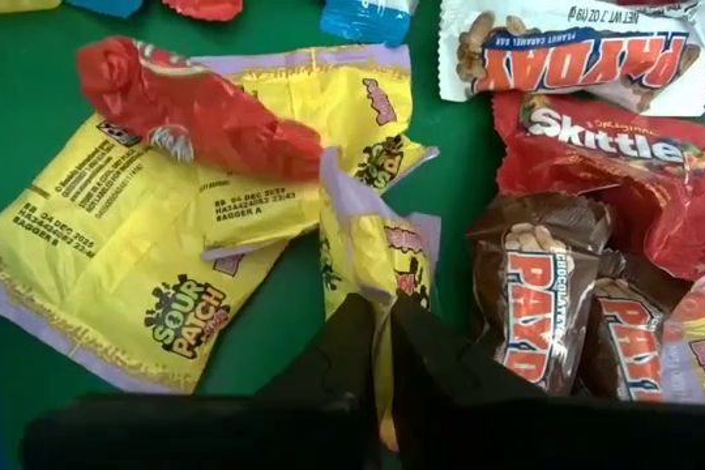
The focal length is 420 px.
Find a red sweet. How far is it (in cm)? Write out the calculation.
Position in the image: (161, 95)
Endpoints: (79, 50), (310, 179)
Span in the image = √((310 − 79)² + (179 − 50)²) = 265 px
True span ≈ 8.4 cm
Depth = focal length × true span ÷ span in the image = 420 × 8.4 ÷ 265 = 13.3 cm
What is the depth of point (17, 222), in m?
0.122
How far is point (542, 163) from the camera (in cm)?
13.4
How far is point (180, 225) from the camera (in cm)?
13.1
